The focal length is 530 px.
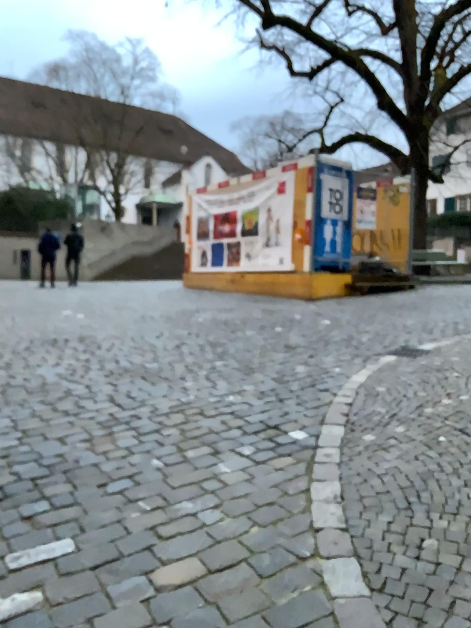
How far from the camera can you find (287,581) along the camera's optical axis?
2033mm

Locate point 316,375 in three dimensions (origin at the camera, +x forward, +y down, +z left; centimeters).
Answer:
(485, 63, -75)

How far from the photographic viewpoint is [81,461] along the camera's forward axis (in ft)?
10.0

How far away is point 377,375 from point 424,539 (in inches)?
101

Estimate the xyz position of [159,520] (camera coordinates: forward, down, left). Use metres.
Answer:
(2.43, 0.98, 0.35)

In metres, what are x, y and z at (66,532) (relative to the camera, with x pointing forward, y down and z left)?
(2.32, 0.99, 0.74)

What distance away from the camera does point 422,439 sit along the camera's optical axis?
330cm

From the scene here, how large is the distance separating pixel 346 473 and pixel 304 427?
734 millimetres

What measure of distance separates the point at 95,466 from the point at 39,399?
1425 millimetres

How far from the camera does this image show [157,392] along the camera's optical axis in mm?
4402

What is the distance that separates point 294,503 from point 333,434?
3.02 feet

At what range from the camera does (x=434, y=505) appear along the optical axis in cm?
253

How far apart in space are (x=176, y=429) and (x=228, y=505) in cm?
106

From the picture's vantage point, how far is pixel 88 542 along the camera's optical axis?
7.37ft

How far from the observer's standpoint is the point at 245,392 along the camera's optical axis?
4.40 m

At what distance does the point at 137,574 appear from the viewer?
6.70 feet

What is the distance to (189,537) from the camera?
2303 millimetres
